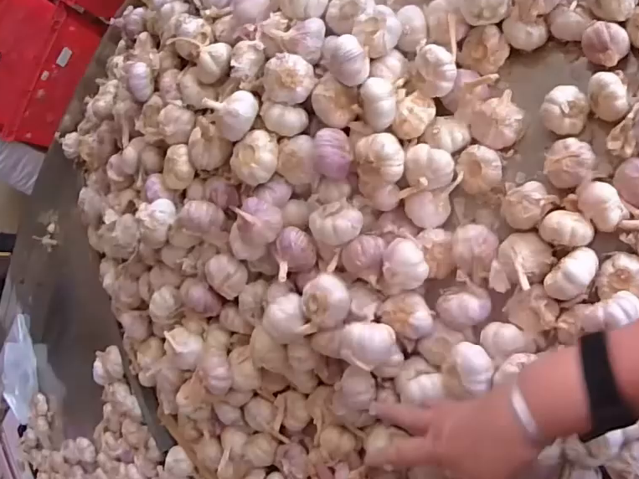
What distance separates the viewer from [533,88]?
518 mm

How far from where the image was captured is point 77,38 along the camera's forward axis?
6.392 feet

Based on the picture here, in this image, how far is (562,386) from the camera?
280mm

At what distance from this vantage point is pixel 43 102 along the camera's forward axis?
1987 millimetres

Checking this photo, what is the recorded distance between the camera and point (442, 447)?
33.9 cm
